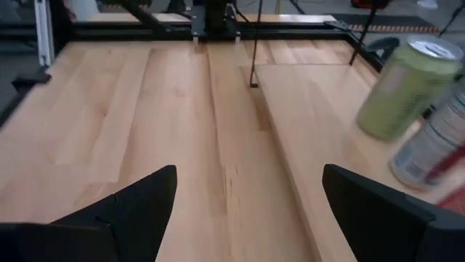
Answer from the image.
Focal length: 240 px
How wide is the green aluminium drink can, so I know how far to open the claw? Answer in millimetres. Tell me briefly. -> Just about 68mm.
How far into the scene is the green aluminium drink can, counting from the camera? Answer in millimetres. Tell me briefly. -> Looks like 251mm.
